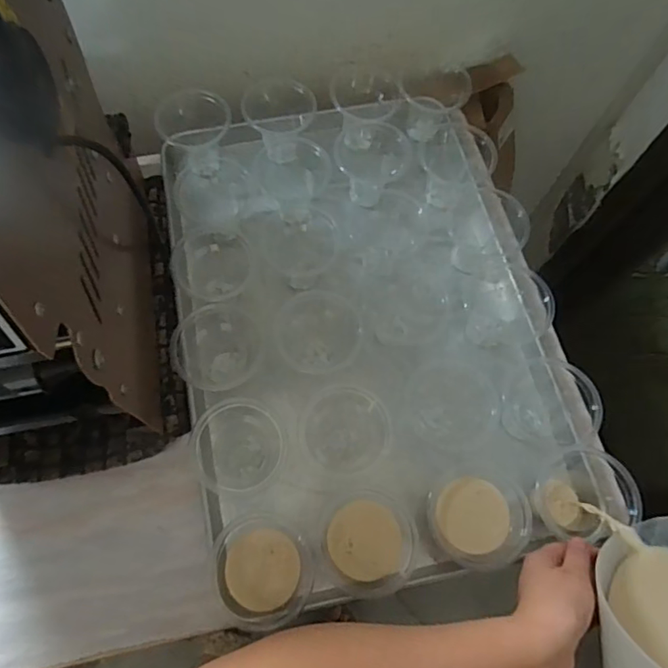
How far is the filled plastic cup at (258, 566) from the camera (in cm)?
47.7
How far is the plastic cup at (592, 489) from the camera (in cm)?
49.5
